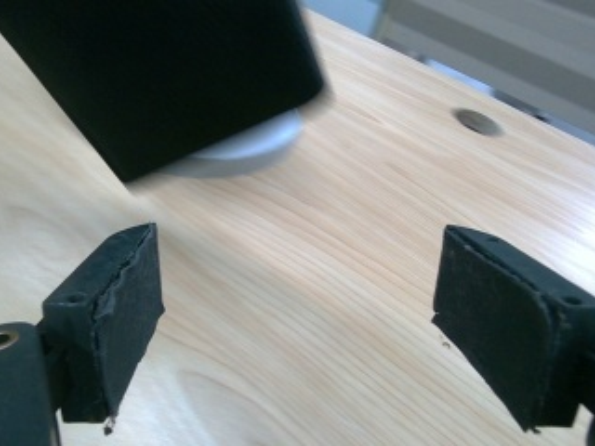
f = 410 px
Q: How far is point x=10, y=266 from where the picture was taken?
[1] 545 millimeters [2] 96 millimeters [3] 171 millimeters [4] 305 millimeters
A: [3] 171 millimeters
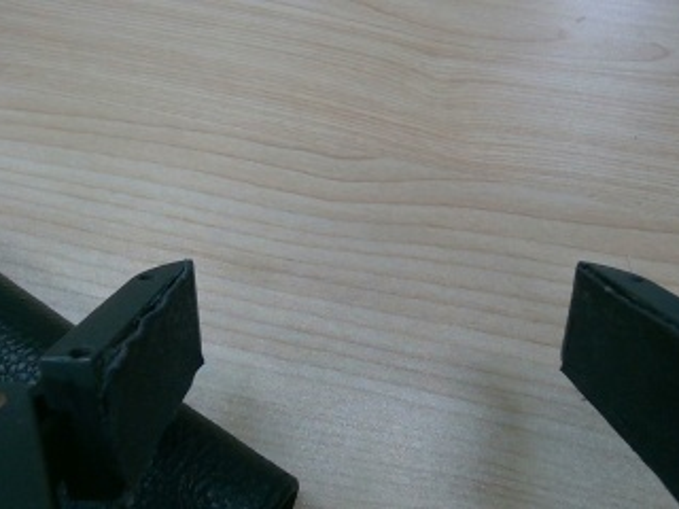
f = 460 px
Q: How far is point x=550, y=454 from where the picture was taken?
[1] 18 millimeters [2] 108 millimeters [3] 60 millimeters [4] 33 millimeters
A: [2] 108 millimeters
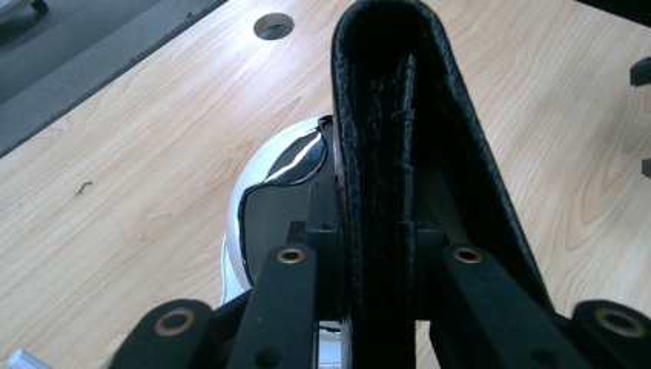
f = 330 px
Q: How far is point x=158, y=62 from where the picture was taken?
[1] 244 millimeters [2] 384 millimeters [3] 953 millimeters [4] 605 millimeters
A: [2] 384 millimeters
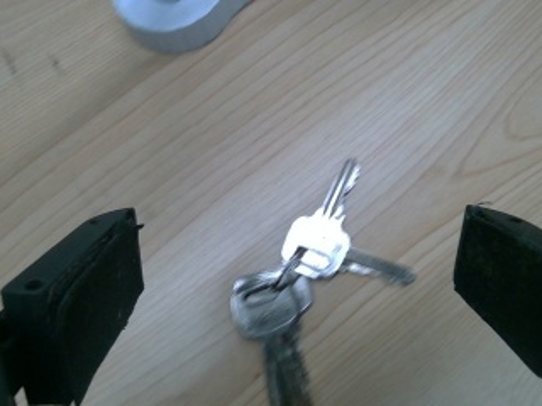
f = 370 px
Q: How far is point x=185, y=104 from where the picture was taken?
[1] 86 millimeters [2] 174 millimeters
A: [2] 174 millimeters
